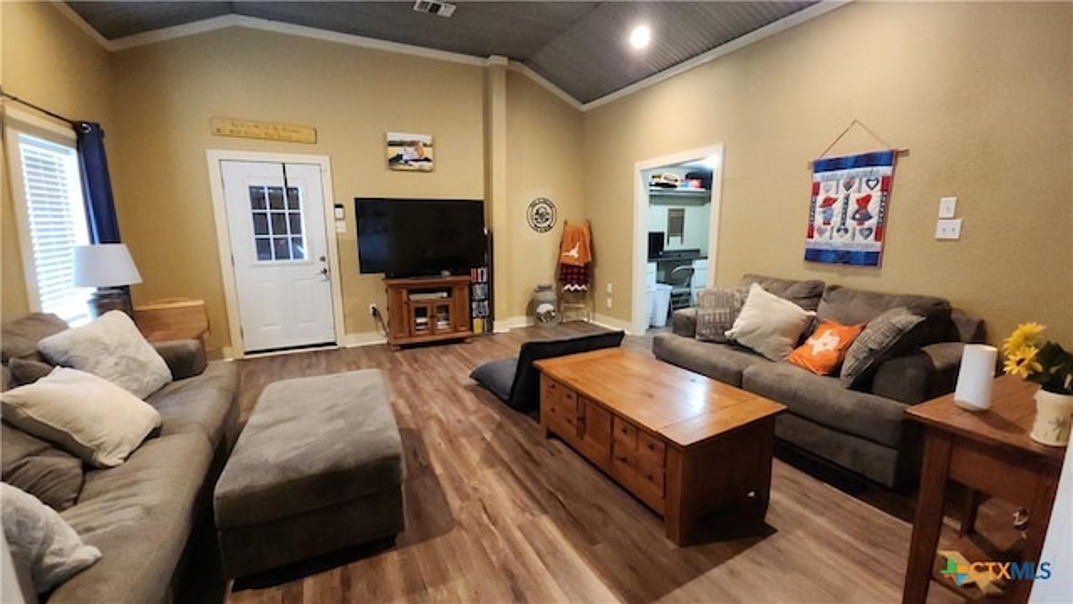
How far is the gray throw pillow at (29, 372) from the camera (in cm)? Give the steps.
Endpoints: (9, 377), (53, 366)
Real size ≈ 18.6 cm
Apparent size = √((53 - 9)² + (377 - 366)²) = 45 px
Focal length ≈ 440 px
Depth = focal length × real size / apparent size = 440 × 18.6 / 45 = 181.9 cm
